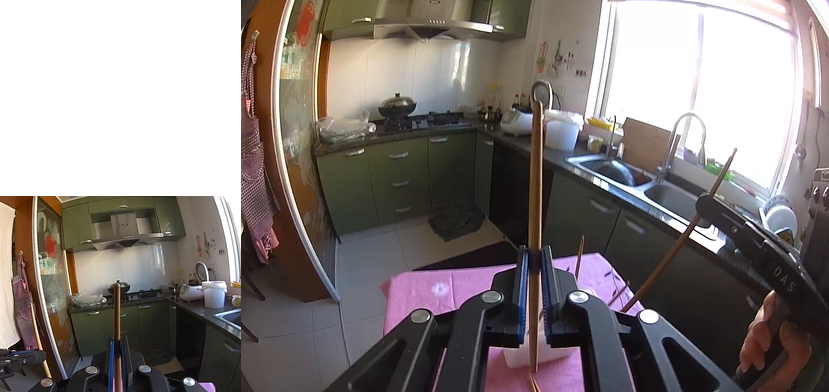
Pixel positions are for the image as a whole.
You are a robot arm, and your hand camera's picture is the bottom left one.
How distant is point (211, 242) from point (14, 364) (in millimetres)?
1868

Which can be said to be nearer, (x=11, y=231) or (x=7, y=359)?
(x=7, y=359)

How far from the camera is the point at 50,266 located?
1.448 metres

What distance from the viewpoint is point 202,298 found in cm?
131.9

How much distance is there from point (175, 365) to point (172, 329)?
45.7cm

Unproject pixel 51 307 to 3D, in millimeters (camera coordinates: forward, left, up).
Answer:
(1349, 713, -128)

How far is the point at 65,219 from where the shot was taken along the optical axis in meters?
1.749

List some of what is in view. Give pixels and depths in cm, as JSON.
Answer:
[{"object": "range hood", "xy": [128, 234], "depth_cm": 186.9}]

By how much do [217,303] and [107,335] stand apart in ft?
4.492

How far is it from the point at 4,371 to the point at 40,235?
1527 mm

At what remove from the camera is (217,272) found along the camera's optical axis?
1.353 metres

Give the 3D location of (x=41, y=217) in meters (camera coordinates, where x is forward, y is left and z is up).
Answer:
(1.257, 0.858, 0.877)

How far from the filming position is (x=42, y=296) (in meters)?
1.163

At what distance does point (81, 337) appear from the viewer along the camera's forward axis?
5.941ft

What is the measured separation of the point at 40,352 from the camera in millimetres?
174

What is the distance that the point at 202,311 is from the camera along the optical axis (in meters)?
1.020

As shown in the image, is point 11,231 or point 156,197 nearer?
point 11,231

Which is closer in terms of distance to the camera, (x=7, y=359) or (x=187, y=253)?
(x=7, y=359)
